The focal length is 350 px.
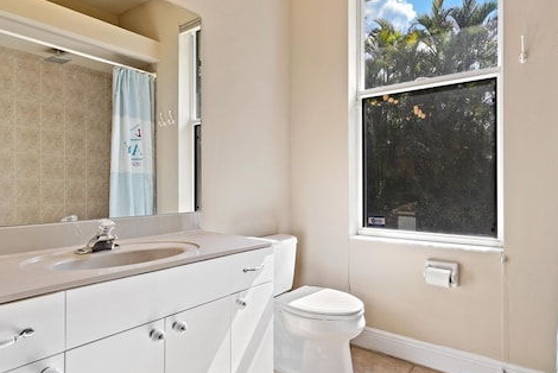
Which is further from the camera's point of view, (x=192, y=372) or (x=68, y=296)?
(x=192, y=372)

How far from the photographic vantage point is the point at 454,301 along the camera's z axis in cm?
189

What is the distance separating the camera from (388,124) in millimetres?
2241

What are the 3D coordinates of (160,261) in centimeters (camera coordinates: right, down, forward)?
(-37, 24, 118)

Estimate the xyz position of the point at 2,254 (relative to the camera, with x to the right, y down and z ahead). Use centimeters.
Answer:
(-97, 24, 135)

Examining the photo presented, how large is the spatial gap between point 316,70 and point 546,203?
5.24 ft

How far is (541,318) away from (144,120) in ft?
7.07

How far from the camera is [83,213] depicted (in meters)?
1.55

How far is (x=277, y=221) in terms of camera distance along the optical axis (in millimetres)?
2459

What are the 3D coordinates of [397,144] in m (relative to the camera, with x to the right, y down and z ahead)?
(0.76, -0.27, 2.21)

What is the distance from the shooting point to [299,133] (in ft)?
8.27

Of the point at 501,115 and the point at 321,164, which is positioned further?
the point at 321,164

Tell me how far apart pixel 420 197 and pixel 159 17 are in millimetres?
1736

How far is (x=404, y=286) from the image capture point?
81.4 inches

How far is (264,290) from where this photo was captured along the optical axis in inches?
61.0

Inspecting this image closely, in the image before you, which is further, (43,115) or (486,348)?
(486,348)

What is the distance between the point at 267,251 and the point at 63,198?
846mm

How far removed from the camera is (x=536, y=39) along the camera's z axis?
163cm

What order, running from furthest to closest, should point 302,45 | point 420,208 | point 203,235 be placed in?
point 302,45 → point 420,208 → point 203,235

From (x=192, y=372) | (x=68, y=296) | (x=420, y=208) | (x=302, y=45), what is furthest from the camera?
(x=302, y=45)

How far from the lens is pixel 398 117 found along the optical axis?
2.20 metres

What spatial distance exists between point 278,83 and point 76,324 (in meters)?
1.91

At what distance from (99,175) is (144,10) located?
808 mm
